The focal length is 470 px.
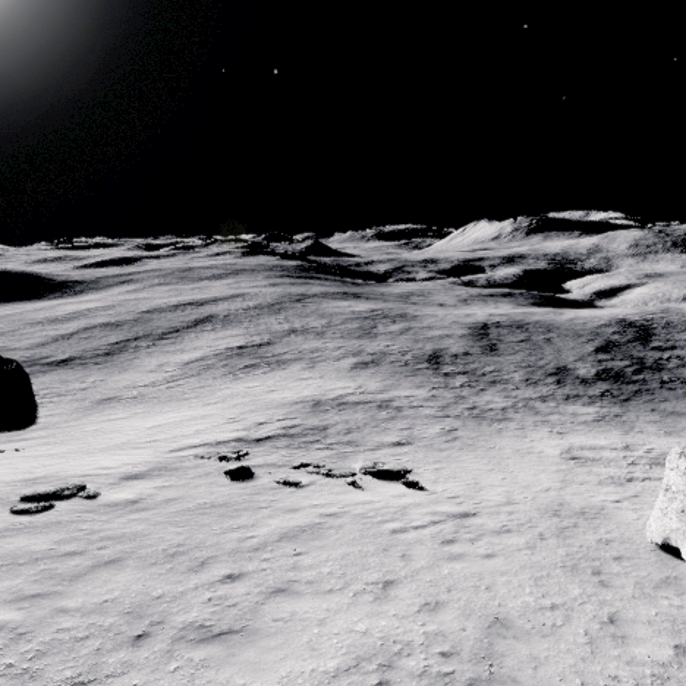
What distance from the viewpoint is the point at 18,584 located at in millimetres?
9612

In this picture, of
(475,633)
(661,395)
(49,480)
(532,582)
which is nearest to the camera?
(475,633)

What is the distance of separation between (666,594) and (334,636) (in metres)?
6.88

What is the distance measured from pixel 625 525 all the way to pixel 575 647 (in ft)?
22.2

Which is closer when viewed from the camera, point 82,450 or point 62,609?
point 62,609

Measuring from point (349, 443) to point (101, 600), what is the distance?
16.2 metres

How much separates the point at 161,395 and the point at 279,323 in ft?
101

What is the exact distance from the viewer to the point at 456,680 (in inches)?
296

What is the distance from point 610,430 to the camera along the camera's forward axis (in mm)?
30778

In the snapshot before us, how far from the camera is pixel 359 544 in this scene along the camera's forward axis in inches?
471

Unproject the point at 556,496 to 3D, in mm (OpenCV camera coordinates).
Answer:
(7131, 5146, 16652)

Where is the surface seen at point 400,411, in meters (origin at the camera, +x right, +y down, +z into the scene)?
(3.68, 4.44, 31.28)

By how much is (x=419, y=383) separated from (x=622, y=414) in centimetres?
1468

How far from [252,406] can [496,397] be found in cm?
1888

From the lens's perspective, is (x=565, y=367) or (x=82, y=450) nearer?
(x=82, y=450)

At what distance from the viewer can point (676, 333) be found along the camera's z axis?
194 feet

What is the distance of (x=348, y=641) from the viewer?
826 cm

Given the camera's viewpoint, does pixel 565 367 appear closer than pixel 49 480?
No

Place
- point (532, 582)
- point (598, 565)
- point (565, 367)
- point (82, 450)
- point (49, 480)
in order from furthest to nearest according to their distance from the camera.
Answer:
point (565, 367)
point (82, 450)
point (49, 480)
point (598, 565)
point (532, 582)

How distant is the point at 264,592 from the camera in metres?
9.65

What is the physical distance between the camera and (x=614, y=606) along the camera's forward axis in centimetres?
967

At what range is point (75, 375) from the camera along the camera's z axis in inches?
2051

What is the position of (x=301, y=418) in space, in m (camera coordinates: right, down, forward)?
(-2.65, 4.62, 28.98)
